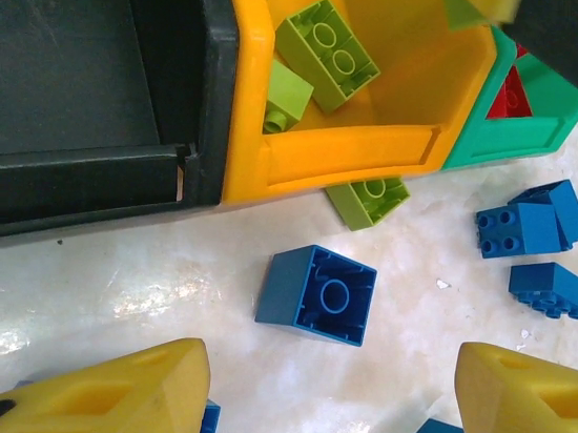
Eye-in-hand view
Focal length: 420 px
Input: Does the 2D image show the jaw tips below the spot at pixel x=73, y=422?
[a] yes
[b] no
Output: b
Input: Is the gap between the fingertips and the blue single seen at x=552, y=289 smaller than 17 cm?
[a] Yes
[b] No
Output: b
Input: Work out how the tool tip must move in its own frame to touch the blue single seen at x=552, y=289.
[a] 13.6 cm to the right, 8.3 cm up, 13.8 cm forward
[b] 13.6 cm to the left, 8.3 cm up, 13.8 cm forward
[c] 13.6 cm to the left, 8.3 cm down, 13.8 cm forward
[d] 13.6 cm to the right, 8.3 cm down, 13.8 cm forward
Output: d
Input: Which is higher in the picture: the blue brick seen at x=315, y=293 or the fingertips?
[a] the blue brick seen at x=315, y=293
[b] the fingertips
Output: a
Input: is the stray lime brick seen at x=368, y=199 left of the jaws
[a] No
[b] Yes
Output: a
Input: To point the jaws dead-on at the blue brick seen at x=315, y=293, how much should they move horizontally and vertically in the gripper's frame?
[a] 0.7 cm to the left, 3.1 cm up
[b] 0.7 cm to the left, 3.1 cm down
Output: b
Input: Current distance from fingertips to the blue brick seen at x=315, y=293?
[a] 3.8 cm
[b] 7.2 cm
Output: b
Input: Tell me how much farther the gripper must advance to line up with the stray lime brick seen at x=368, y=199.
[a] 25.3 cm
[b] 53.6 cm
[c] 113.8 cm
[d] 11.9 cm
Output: d
